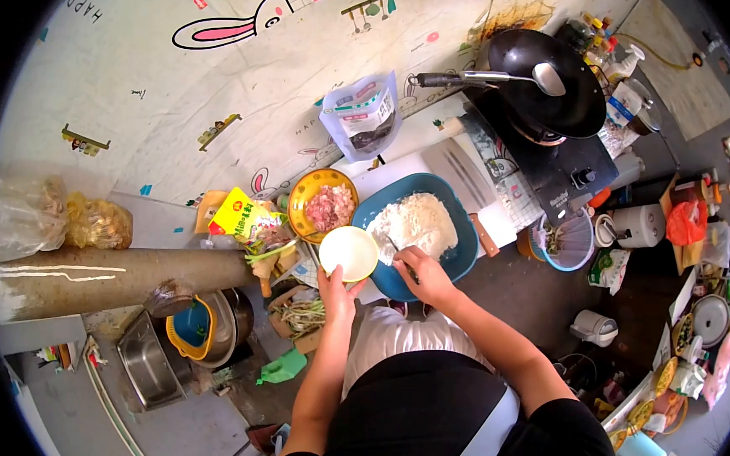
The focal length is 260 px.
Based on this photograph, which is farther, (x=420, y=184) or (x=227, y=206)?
(x=420, y=184)

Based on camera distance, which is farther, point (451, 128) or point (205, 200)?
point (451, 128)

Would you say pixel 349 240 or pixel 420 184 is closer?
pixel 349 240

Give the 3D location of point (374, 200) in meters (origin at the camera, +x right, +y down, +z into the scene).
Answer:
(0.021, -0.064, 0.601)

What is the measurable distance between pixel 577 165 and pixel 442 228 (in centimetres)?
42.9

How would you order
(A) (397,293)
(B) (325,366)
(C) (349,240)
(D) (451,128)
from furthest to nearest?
(D) (451,128) > (A) (397,293) > (C) (349,240) > (B) (325,366)

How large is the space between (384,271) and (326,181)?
0.272 meters

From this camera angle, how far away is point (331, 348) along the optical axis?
39.2cm

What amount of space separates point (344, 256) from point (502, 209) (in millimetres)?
427

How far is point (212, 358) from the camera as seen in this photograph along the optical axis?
871mm

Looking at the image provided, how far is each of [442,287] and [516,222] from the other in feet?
1.121

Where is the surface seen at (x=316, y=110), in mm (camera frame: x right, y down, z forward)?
(-100, -237, 478)

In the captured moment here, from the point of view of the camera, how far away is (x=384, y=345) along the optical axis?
0.418 m

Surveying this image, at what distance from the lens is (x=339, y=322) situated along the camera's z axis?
0.416 meters

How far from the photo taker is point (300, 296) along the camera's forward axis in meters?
1.214

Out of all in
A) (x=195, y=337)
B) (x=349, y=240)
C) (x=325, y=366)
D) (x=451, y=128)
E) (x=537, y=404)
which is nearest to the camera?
(x=537, y=404)

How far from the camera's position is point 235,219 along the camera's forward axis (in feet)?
1.750

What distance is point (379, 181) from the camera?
2.155 feet

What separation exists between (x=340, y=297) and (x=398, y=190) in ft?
0.971

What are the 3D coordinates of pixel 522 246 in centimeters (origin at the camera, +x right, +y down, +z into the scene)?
(77.8, 8.6, 111.3)

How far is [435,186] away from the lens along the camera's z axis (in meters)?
0.581

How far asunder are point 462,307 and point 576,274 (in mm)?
1232

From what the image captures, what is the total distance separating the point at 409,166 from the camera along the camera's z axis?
665mm
